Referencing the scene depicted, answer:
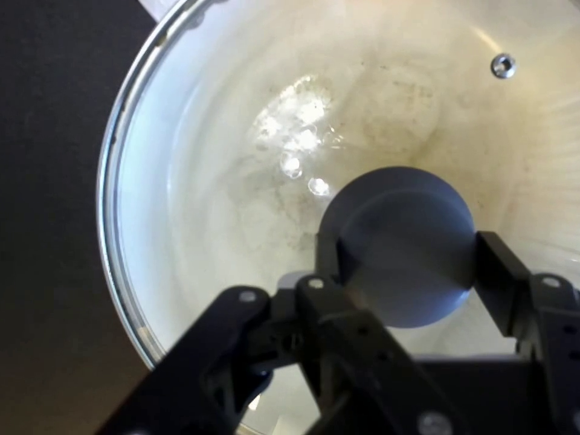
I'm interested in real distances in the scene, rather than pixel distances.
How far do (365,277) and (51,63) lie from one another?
24.7 cm

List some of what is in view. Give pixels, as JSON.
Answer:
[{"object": "lid", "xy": [227, 199]}]

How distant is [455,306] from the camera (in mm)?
158

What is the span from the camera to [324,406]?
4.18 inches

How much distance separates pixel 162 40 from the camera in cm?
20.3

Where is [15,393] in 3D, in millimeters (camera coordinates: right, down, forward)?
(-196, 126, 335)

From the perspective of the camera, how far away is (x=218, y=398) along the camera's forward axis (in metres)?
0.092

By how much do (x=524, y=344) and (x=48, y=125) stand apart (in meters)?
0.297

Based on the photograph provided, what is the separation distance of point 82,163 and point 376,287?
0.737 feet

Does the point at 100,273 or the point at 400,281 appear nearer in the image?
the point at 400,281

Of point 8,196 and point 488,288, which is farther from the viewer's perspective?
point 8,196

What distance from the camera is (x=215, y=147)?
230mm

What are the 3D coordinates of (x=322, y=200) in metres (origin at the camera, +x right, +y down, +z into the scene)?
(0.017, -0.009, 0.227)

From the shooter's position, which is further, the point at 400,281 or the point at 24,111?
the point at 24,111

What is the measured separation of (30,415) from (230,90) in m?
0.284

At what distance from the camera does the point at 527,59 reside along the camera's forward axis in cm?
20.4

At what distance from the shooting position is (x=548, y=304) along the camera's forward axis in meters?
0.109

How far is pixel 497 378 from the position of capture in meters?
0.087
